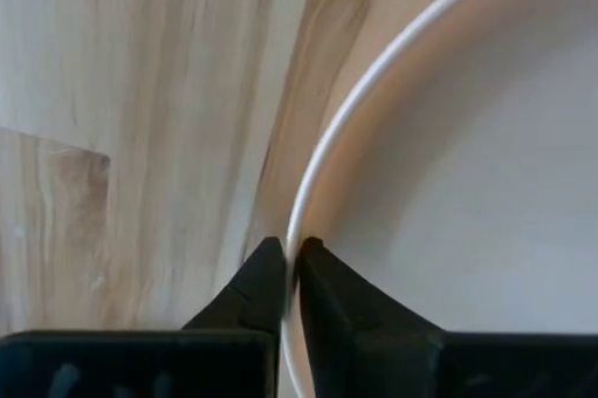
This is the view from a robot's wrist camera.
the off-white plate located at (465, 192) lateral offset from jaws (cm; count right as positive): +5
the off-white plate observed depth (cm): 10
